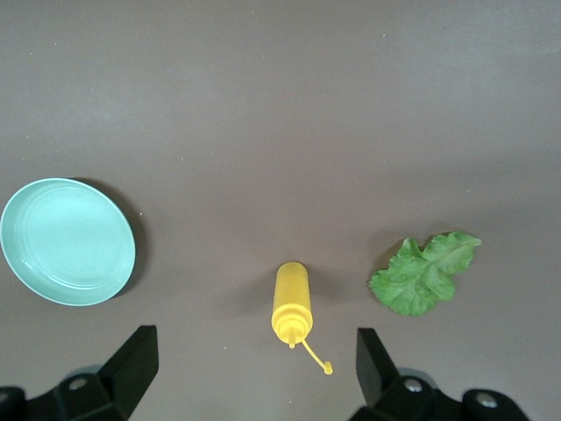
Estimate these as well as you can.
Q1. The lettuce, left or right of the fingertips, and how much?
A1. 22.4 centimeters to the right

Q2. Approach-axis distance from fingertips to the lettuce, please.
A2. 33.0 centimeters

